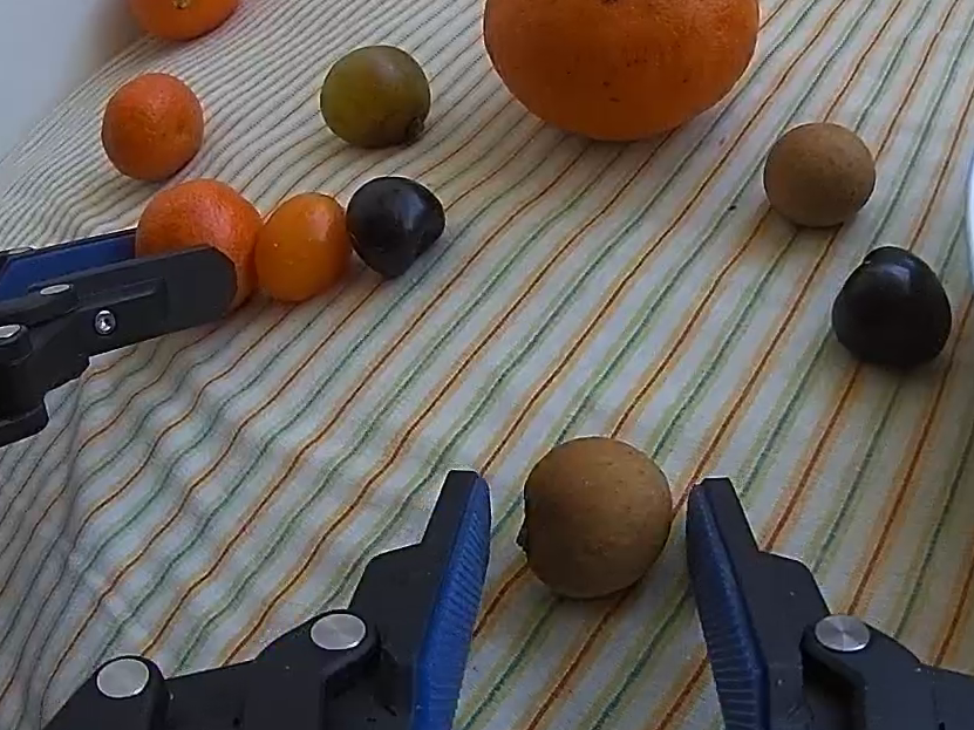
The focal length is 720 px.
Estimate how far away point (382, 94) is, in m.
0.200
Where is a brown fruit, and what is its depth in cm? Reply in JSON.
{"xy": [597, 519], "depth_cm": 10.7}
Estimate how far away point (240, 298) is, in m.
0.168
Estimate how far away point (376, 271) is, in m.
0.170
